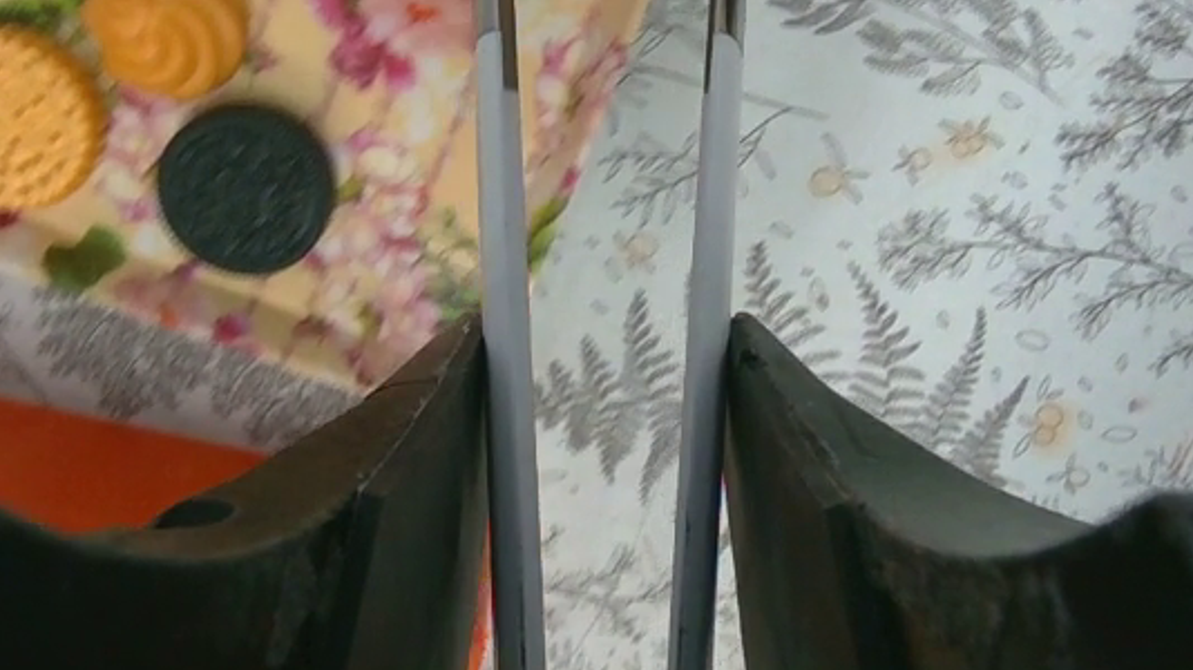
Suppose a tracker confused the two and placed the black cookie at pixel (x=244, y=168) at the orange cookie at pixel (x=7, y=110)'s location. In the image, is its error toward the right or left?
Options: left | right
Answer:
left
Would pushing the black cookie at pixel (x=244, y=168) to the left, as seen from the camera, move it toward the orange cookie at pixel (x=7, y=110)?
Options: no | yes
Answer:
yes
